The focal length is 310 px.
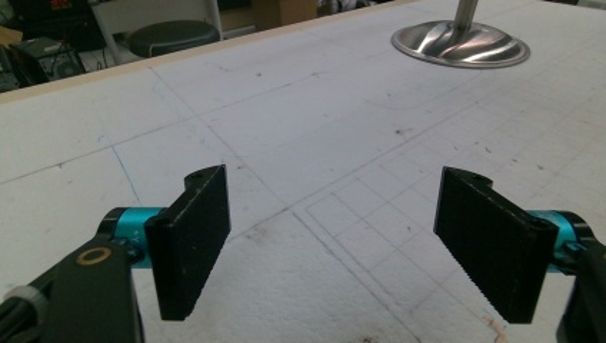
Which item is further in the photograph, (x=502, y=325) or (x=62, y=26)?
(x=62, y=26)

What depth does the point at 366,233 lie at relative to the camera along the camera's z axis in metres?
0.157

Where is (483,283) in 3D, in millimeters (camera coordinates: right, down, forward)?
(47, 29, 80)

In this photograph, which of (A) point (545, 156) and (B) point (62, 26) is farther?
(B) point (62, 26)

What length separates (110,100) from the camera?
0.274 m

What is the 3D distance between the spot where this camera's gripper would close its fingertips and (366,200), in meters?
0.067

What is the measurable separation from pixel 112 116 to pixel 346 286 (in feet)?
0.762

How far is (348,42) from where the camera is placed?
374 mm

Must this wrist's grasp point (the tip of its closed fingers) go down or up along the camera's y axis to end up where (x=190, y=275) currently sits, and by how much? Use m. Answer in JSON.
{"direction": "down", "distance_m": 0.017}

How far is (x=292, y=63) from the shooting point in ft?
1.072

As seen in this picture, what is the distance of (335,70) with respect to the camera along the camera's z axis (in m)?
0.309

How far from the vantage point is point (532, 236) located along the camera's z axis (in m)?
0.065

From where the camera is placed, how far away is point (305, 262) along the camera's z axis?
14.6cm

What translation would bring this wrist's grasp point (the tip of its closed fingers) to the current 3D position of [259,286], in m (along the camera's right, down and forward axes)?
(-0.029, 0.043, 0.024)

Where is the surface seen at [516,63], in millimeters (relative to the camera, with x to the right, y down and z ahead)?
(220, -111, 316)

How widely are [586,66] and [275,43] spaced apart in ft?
1.080

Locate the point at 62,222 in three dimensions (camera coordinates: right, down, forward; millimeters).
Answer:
(-132, 28, 168)

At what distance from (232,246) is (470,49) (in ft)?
1.066

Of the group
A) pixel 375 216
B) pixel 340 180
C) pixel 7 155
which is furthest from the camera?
pixel 7 155

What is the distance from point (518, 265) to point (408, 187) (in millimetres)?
115

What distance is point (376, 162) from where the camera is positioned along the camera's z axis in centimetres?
20.0

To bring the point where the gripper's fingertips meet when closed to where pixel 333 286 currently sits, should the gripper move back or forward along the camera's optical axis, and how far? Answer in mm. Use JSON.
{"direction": "forward", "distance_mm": 23}

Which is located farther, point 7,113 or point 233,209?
point 7,113

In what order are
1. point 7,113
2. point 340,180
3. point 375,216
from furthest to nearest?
point 7,113 → point 340,180 → point 375,216

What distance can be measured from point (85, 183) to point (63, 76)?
1419mm

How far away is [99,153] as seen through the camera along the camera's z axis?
214 mm

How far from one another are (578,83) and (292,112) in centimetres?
26.2
